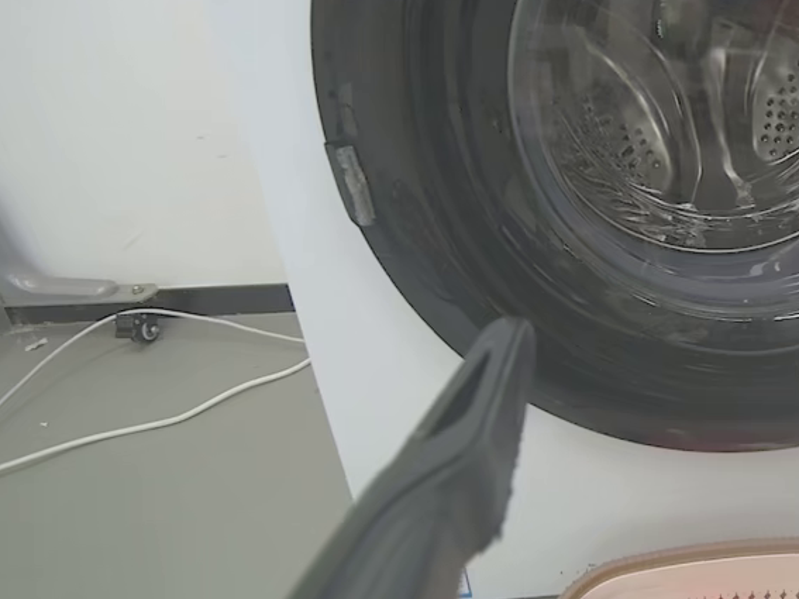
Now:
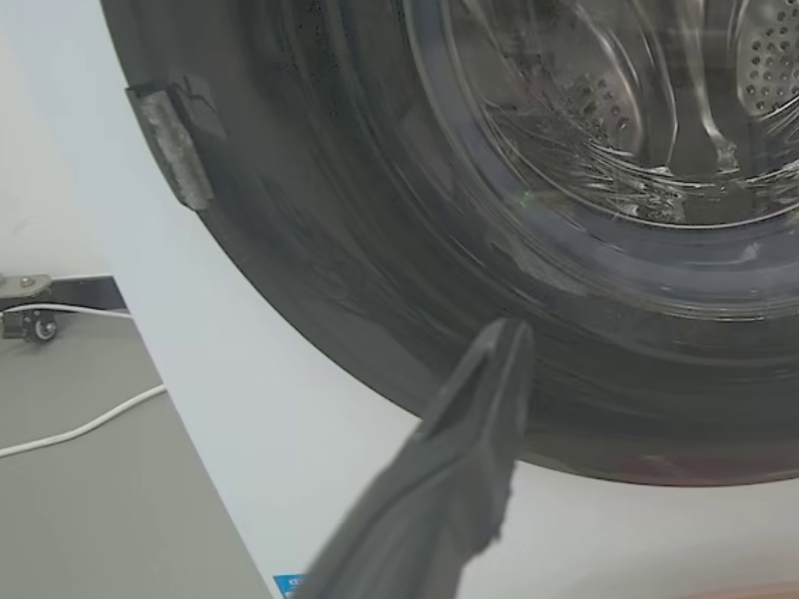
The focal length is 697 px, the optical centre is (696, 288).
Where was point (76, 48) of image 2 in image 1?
[286, 113]
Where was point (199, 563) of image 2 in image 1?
[289, 525]
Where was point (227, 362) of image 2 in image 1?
[358, 340]
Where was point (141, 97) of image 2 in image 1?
[335, 149]
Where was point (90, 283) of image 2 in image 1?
[190, 293]
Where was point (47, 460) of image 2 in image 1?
[157, 439]
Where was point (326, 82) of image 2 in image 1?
[453, 140]
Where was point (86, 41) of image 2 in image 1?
[294, 108]
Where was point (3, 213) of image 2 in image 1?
[122, 229]
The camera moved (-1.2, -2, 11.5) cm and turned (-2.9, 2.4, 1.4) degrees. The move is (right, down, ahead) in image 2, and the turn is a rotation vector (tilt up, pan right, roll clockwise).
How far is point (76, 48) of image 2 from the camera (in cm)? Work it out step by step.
In image 1: (286, 113)
Lens distortion: too large to triangulate
Depth ≈ 25.8 cm
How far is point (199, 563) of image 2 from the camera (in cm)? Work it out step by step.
In image 1: (289, 525)
Lens distortion: too large to triangulate
Depth ≈ 61.5 cm
